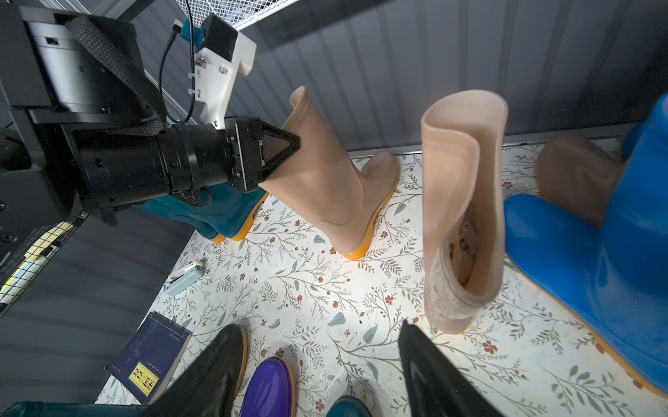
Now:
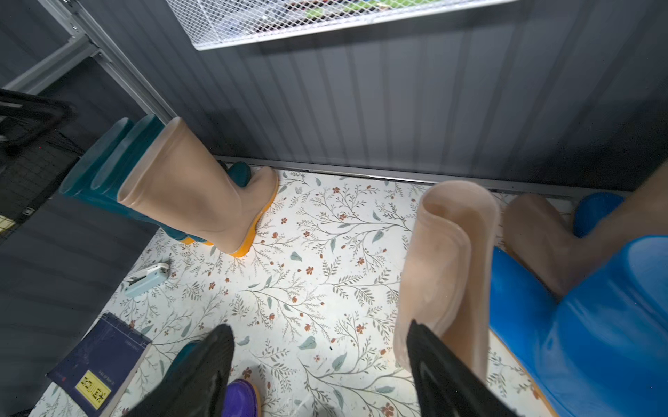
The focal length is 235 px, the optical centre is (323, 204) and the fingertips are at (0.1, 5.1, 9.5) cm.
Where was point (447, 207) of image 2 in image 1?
[451, 119]
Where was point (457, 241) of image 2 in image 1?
[463, 151]
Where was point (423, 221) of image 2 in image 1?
[428, 141]
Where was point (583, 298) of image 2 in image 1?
[629, 199]
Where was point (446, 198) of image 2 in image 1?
[450, 112]
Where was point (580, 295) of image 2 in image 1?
[625, 196]
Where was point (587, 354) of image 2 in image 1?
[643, 264]
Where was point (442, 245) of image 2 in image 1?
[450, 162]
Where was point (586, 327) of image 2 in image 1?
[633, 224]
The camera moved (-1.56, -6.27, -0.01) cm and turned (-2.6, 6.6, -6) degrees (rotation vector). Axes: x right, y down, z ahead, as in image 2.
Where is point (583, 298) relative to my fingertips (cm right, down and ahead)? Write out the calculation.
Same point in image 1: (629, 199)
Lens distortion: small, but non-square pixels can throw off triangulation
Estimated depth ≈ 18.9 cm
Right of the camera ≈ 21.1 cm
Down from the camera ≈ 7.1 cm
From the fingertips = (right, down, depth) - fingertips = (21.1, 7.1, 18.9) - (0.1, 5.1, 9.5) = (21.0, 2.0, 9.4) cm
Between the fingers? no
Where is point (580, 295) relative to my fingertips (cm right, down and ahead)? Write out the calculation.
Same point in image 1: (625, 196)
Lens distortion: small, but non-square pixels can throw off triangulation
Estimated depth ≈ 19.3 cm
Right of the camera ≈ 21.3 cm
Down from the camera ≈ 7.0 cm
From the fingertips = (right, down, depth) - fingertips = (21.3, 7.0, 19.3) - (0.1, 5.1, 9.5) = (21.2, 1.9, 9.8) cm
Between the fingers? no
